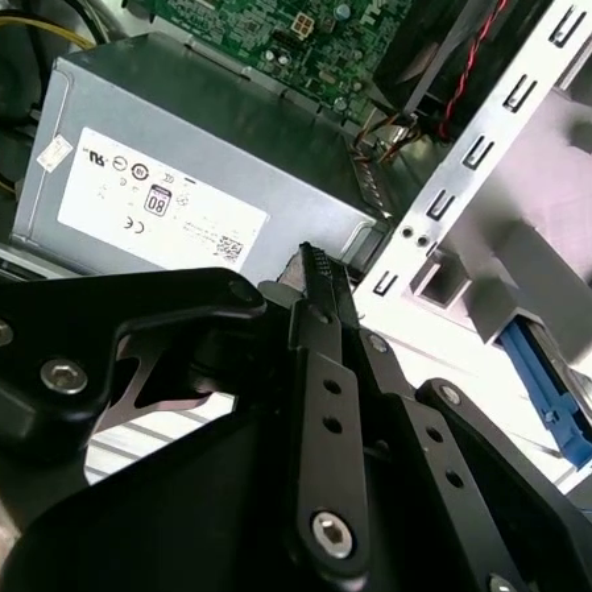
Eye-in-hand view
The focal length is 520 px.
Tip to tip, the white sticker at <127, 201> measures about 7.7 cm.
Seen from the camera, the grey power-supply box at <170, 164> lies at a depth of 20.2 cm.
